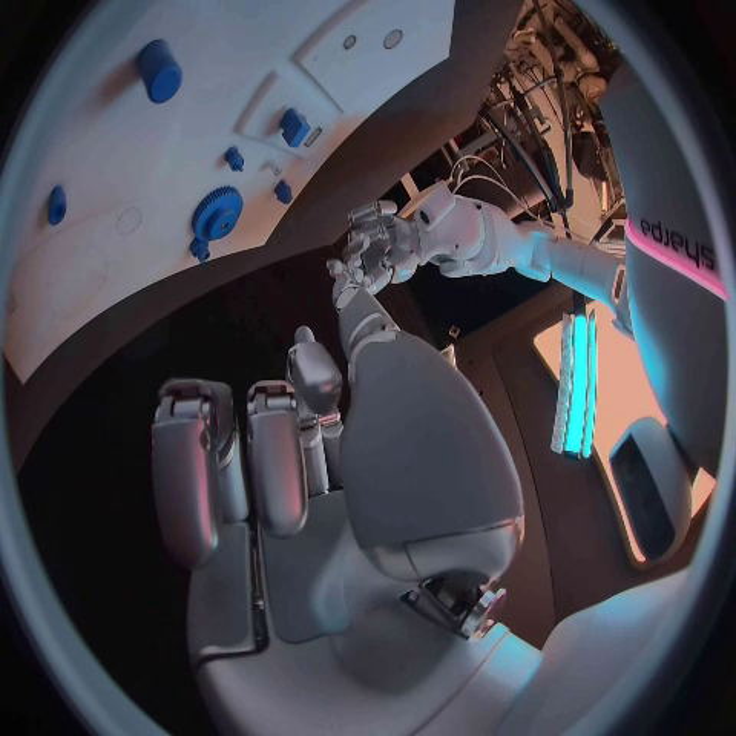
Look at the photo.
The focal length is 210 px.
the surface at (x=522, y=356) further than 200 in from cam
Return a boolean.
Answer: False
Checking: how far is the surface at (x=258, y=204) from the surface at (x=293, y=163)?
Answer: approx 6.4 cm
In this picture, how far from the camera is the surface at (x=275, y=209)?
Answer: The depth is 26.3 cm.
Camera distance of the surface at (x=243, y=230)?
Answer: Roughly 24.4 cm.
